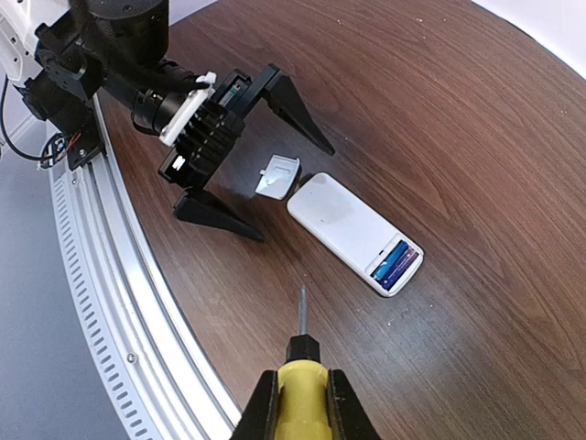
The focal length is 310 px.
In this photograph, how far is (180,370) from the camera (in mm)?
262

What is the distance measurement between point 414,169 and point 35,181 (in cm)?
58.8

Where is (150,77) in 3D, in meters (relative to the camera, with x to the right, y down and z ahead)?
(-0.109, -0.104, 0.196)

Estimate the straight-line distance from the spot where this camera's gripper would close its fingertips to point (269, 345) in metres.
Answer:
0.18

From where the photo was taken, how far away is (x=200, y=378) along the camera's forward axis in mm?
257

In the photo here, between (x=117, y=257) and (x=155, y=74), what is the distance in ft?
0.73

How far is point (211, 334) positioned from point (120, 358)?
0.375ft

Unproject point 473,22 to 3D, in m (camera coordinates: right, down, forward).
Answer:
(0.315, -0.349, 0.416)

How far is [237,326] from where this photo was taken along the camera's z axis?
0.27 m

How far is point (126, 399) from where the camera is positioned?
251mm

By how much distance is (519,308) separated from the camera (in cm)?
23.9

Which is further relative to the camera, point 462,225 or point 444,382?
point 462,225

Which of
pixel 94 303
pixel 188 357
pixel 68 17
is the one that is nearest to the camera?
pixel 68 17

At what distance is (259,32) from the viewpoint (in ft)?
1.50

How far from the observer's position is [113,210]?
0.35 m

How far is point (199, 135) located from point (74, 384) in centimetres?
31.9

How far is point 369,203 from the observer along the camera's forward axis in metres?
0.30

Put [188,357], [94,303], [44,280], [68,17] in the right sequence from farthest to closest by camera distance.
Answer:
[44,280], [94,303], [188,357], [68,17]

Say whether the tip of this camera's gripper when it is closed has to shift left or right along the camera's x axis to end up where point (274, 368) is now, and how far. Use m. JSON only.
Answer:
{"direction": "left", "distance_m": 0.022}

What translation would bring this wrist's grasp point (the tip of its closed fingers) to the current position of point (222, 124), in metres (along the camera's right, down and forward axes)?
(-0.055, -0.121, 0.118)

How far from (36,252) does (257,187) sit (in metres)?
0.35

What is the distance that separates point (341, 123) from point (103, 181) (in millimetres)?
330

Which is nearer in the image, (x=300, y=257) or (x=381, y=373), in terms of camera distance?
(x=381, y=373)

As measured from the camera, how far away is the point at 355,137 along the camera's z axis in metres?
0.34

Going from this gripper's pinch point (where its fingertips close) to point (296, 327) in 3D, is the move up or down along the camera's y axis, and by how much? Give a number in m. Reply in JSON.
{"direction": "down", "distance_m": 0.043}

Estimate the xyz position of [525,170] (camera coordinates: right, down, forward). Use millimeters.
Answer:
(267, -57, 294)

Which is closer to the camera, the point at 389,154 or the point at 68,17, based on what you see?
the point at 68,17
